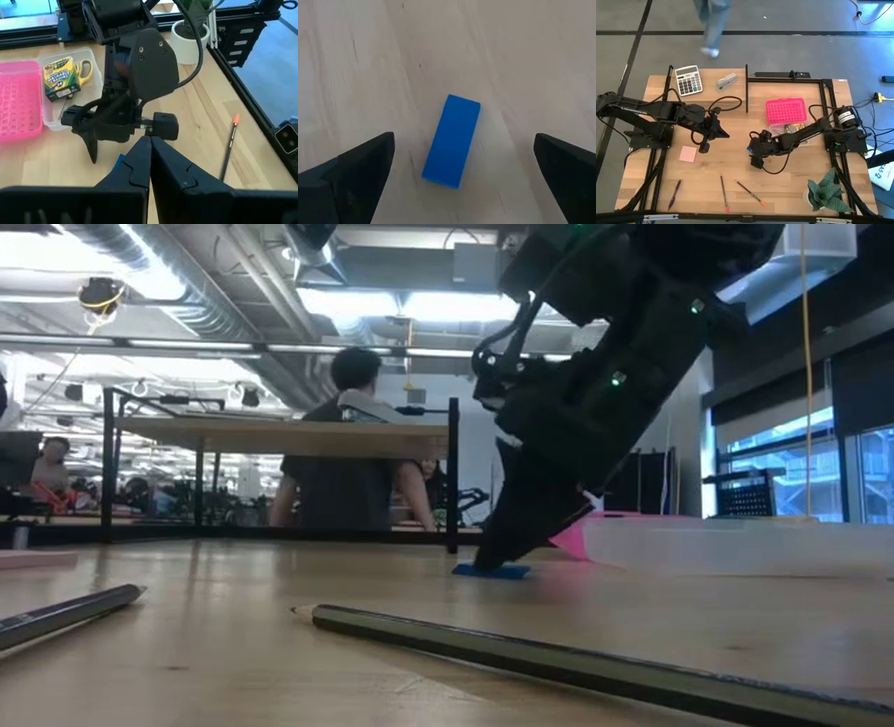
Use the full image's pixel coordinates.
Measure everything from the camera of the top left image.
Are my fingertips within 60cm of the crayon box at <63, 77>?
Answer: Yes
